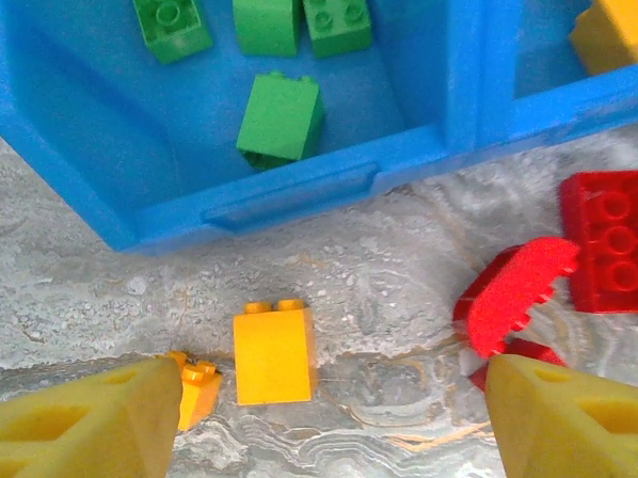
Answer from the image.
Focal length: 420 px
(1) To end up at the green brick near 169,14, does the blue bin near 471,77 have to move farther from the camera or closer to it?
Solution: farther
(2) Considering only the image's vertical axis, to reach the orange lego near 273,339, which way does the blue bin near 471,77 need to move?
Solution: down
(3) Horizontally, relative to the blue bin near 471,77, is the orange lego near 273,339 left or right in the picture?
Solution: left
